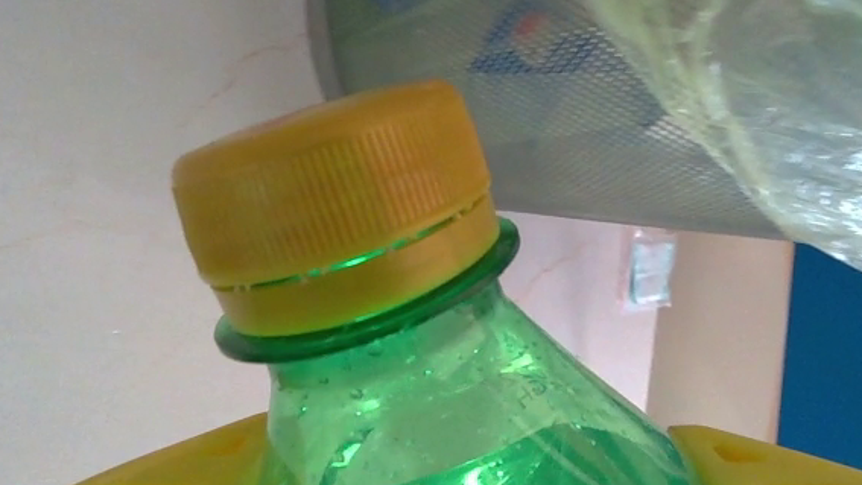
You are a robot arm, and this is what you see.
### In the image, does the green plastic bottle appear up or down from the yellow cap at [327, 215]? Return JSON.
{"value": "down"}

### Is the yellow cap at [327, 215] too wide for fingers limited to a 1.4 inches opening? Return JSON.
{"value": false}

